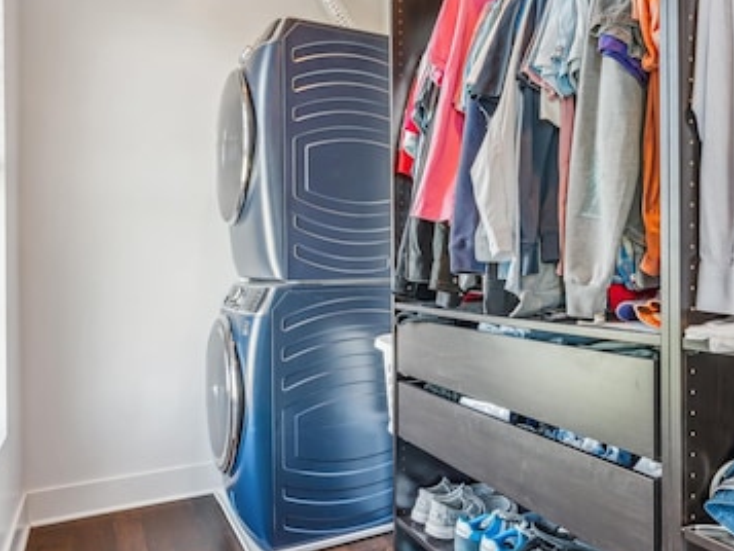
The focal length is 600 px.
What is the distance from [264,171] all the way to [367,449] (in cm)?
106

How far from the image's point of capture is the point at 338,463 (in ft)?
7.14

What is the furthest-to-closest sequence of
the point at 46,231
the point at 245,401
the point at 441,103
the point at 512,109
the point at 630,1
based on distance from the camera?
the point at 46,231 → the point at 245,401 → the point at 441,103 → the point at 512,109 → the point at 630,1

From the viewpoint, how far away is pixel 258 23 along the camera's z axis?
9.45 feet

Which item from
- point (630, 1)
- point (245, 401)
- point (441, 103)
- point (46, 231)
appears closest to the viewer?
point (630, 1)

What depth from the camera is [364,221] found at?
222 centimetres

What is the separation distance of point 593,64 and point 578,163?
17 centimetres

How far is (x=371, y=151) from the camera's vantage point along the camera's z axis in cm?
220

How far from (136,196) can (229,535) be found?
145 centimetres

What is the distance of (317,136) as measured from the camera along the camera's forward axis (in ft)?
6.93

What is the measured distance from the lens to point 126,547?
89.7 inches

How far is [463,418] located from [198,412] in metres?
1.75

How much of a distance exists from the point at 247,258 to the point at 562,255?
1474 millimetres

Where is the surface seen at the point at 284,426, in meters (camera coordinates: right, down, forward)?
(-0.27, 0.52, 2.09)

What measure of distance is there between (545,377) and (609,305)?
0.18 meters

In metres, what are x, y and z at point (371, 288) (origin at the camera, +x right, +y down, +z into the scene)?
(0.03, 0.05, 2.26)

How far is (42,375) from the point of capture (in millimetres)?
2552

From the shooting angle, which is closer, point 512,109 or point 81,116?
point 512,109

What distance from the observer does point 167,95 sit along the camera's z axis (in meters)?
2.73

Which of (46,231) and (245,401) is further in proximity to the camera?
(46,231)

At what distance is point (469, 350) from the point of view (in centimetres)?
132

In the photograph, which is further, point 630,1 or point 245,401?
point 245,401

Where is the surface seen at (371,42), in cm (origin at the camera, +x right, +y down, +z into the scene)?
(3, -85, 221)
